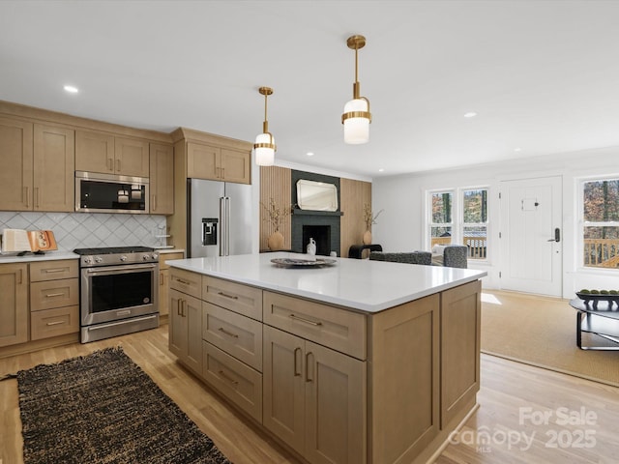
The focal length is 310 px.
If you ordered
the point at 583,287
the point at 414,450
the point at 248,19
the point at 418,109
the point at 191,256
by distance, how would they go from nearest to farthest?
the point at 414,450, the point at 248,19, the point at 418,109, the point at 191,256, the point at 583,287

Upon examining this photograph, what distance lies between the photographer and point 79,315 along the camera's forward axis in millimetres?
3189

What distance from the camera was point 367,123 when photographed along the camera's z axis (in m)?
1.88

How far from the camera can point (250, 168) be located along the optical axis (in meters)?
4.50

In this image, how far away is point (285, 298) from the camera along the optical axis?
4.99 ft

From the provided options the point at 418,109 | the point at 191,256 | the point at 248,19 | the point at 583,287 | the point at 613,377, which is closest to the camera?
the point at 248,19

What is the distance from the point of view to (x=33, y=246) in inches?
124

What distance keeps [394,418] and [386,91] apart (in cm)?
251

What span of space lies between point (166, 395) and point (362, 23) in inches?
106

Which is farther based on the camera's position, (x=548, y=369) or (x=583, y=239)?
(x=583, y=239)

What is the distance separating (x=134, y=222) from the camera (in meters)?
4.04

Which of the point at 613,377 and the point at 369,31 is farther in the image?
the point at 613,377

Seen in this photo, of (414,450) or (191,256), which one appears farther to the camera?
(191,256)

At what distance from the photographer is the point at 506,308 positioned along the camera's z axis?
4488 millimetres

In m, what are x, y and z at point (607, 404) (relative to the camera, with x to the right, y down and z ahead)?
(1.97, 1.14, 2.07)

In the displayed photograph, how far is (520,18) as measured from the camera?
5.92ft

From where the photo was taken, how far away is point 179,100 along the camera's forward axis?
9.77 feet

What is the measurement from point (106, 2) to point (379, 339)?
86.3 inches

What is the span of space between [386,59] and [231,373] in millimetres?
2360

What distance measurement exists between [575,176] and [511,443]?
200 inches

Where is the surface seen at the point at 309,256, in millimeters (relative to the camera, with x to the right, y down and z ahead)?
(4, 215, 2729)

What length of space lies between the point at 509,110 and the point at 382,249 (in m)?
4.66

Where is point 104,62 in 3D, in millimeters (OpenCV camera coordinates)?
(-1503, -1247, 2305)
